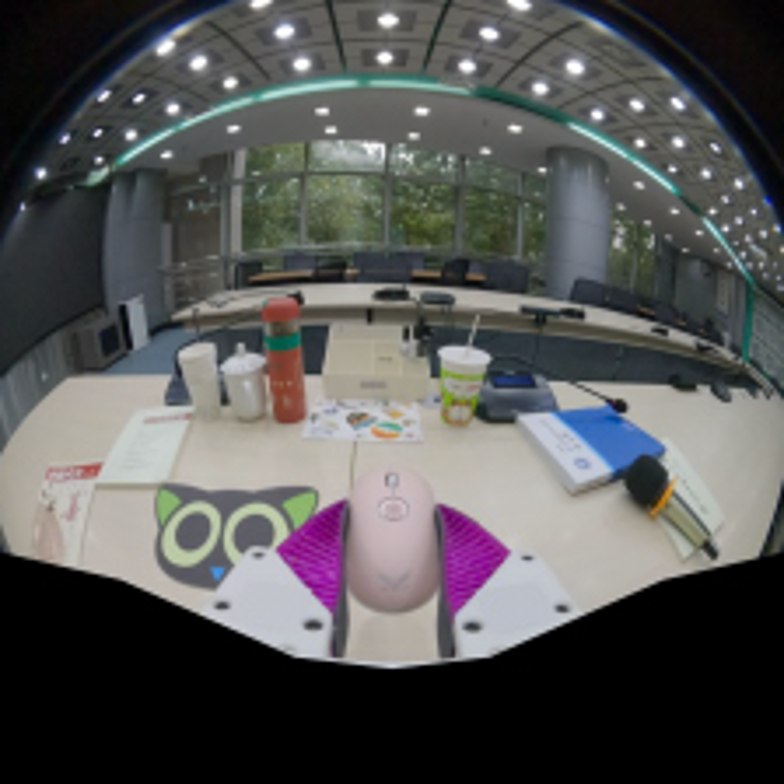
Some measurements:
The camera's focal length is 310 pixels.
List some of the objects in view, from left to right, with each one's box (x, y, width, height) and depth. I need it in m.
cat face mouse pad: [154, 483, 164, 105], 0.296 m
white paper cup: [178, 343, 42, 77], 0.475 m
white lidded mug: [220, 343, 46, 77], 0.491 m
red thermos bottle: [262, 298, 46, 126], 0.493 m
sticker sheet: [301, 399, 123, 45], 0.563 m
beige box: [322, 322, 108, 80], 0.653 m
white paper cup: [438, 346, 52, 81], 0.491 m
blue book: [518, 406, 147, 88], 0.444 m

